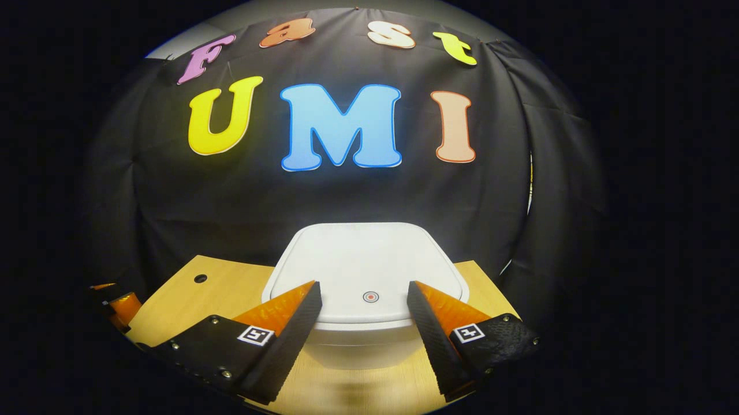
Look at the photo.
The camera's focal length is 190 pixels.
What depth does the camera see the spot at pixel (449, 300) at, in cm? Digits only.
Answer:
11.2
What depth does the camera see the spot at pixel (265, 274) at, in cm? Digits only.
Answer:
50.9
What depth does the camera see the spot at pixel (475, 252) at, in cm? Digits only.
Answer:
61.3
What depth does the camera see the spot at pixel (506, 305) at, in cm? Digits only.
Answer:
36.2
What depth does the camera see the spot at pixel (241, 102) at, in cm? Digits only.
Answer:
34.6
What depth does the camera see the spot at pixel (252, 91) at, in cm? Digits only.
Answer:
34.2
